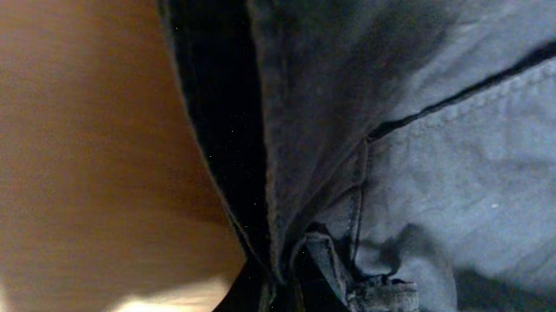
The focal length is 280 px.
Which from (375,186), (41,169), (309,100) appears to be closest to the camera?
(41,169)

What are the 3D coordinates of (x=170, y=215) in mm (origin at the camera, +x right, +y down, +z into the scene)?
(-32, 17, 82)

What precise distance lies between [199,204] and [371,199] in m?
0.076

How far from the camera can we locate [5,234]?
0.065m

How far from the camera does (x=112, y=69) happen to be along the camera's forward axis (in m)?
0.067

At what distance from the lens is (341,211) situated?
12.0 cm

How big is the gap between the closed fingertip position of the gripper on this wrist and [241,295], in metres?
0.037

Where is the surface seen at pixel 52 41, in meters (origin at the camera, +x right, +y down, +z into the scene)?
(-0.050, -0.025, 0.061)

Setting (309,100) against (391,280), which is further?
(391,280)

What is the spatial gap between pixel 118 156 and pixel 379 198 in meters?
0.103

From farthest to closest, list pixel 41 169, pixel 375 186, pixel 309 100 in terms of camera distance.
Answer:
pixel 375 186 → pixel 309 100 → pixel 41 169

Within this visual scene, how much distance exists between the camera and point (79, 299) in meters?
0.076

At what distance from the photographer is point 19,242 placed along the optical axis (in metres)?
0.067

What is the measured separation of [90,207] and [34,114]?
0.025m

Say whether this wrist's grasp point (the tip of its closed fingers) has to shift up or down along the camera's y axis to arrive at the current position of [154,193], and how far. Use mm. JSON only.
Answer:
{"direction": "up", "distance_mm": 23}

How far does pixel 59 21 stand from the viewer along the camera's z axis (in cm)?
6.1

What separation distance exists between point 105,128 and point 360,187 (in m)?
0.095

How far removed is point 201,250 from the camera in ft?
0.293

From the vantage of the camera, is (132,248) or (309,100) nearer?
(132,248)

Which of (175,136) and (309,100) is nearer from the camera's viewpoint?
(175,136)

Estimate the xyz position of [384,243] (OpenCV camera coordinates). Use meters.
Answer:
(0.050, 0.041, 0.134)

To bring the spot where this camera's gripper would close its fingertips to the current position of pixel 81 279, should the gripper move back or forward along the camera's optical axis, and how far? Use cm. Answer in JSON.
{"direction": "back", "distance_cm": 2.0}

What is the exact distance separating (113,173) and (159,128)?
0.016m

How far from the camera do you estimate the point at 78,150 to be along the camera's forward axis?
0.068 m

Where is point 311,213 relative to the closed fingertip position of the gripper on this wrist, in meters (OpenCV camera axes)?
(0.014, -0.011, 0.019)

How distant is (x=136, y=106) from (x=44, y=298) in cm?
5.5

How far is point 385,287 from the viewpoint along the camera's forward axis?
0.139 metres
